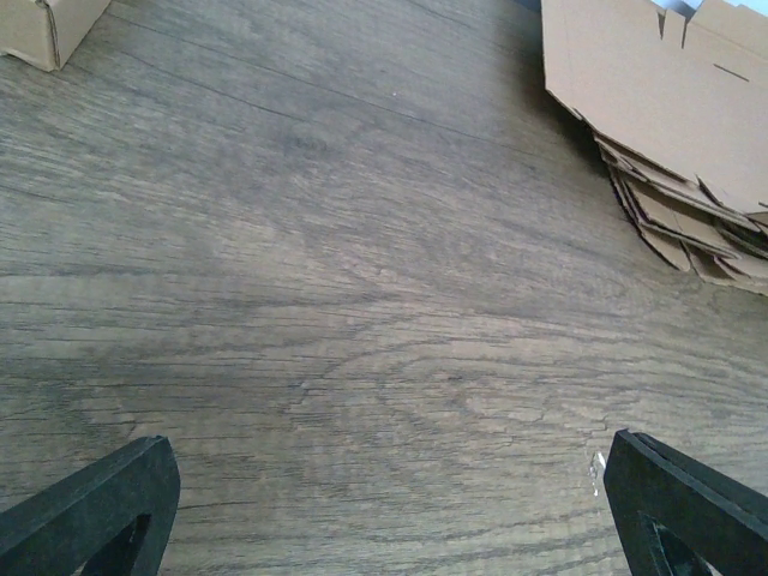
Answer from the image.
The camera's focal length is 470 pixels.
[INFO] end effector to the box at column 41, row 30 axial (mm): 140
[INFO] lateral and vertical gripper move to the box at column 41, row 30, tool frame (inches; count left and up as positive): [+5.5, +3.5]
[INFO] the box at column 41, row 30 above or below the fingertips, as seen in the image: above
